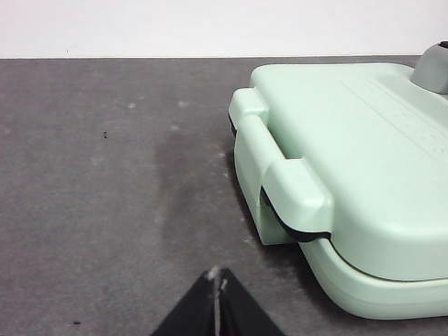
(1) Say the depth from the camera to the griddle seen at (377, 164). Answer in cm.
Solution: ~24.6 cm.
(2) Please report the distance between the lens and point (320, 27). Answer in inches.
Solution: ~28.5 in.
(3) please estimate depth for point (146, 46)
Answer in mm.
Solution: ~685 mm.
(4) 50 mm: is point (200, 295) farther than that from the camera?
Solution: Yep.
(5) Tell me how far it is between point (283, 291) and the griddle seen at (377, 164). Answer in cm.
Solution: ~10.2 cm.
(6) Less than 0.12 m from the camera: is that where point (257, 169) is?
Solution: Nope.
